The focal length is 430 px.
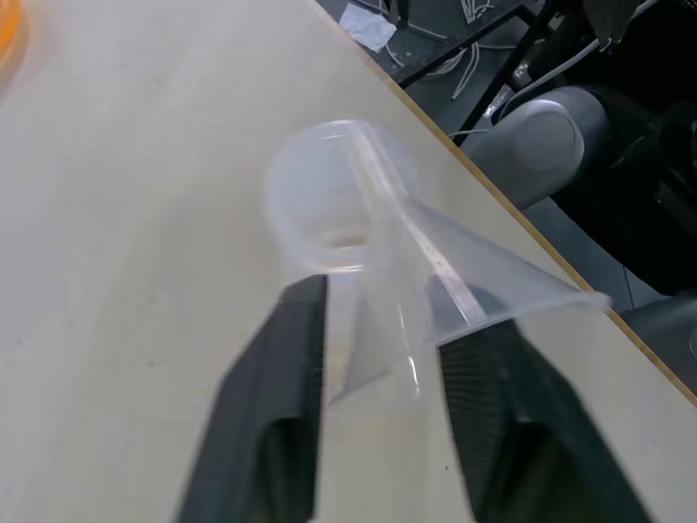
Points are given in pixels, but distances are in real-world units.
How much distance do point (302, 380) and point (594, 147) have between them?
515 millimetres

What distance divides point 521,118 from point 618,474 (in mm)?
506

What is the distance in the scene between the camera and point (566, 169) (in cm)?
47.6

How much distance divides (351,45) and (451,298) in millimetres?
254

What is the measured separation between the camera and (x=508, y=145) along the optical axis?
51.1cm

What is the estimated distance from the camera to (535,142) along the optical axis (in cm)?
48.9

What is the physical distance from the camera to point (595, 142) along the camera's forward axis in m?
0.47

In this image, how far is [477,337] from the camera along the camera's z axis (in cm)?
6.9

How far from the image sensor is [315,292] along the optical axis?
0.276ft

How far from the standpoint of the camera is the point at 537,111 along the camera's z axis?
0.48m

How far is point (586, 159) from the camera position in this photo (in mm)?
473

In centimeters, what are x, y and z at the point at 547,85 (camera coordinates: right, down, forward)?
(26.0, -23.7, 55.9)

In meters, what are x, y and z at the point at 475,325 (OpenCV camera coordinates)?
(0.021, 0.010, 0.071)

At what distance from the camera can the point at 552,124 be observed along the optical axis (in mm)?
474

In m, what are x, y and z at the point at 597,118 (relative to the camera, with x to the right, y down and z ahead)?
(0.274, -0.163, 0.470)
